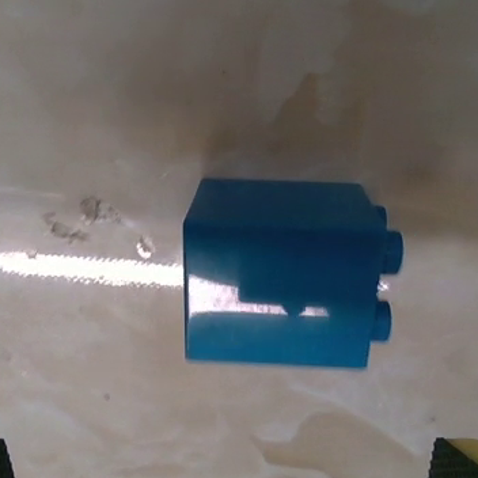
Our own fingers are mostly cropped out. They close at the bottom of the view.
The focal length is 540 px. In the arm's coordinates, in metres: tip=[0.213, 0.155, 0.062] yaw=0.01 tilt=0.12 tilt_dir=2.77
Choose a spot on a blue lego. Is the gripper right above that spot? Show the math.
Blue lego: pixel (287, 258)
Going straight down, the gripper lands at: (243, 314)
Error right in the image: about 0.010 m
Error up in the image: about 0.030 m
Image right, in the arm's axes = (cos(yaw), sin(yaw)) = (cos(0.01), sin(0.01)) = (1.000, 0.010)
Image up, in the arm's axes = (-sin(yaw), cos(yaw)) = (-0.010, 1.000)
Move = error right * image right + error up * image up = 0.010 * (1.000, 0.010) + 0.030 * (-0.010, 1.000) = (0.010, 0.030) m
Goal = tip + move = (0.213, 0.155) + (0.010, 0.030) = (0.223, 0.185) m
Length of the move = sqrt(0.010^2 + 0.030^2) = 0.032 m
Lined up (within 0.02 m)? 0.032 >= 0.02, so no
